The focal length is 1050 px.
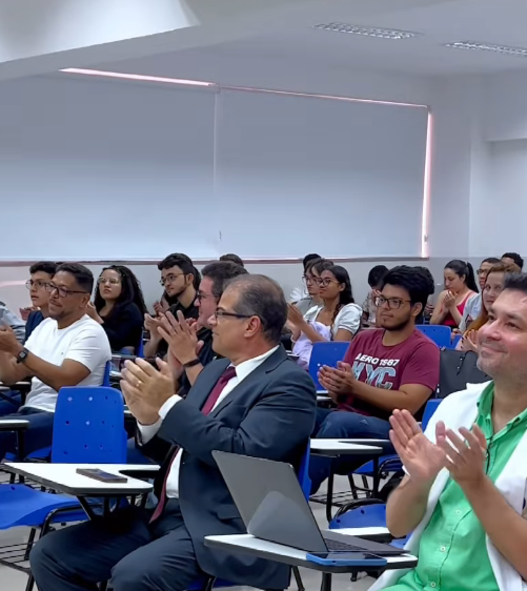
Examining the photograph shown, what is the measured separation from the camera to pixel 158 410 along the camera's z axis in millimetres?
2822

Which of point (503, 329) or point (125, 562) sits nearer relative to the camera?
point (503, 329)

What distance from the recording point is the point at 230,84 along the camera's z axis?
33.4ft

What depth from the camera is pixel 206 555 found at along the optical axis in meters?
2.81

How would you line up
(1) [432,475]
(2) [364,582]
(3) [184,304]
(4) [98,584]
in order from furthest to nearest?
(3) [184,304] > (2) [364,582] > (4) [98,584] > (1) [432,475]

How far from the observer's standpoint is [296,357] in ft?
19.5

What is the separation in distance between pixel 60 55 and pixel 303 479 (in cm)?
389

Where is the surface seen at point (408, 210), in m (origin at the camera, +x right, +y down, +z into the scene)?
(1.64, -0.96, 11.78)

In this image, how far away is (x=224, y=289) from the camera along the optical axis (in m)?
3.17

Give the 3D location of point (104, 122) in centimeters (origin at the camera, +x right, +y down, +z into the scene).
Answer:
(-145, -158, 955)

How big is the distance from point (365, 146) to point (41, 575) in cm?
881

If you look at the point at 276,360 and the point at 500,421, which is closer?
the point at 500,421

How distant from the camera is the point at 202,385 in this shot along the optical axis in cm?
323

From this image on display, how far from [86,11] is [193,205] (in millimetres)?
4381

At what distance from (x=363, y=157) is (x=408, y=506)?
30.5 ft

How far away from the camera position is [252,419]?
289 cm

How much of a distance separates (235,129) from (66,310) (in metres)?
5.73

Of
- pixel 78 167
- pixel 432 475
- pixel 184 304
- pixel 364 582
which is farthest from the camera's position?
pixel 78 167

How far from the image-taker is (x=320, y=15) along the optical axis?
4826mm

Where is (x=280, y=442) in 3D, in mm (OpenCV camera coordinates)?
(46, 400, 2873)

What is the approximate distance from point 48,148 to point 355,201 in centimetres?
354

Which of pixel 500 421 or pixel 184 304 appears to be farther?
pixel 184 304

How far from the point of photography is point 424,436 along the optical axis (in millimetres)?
2200
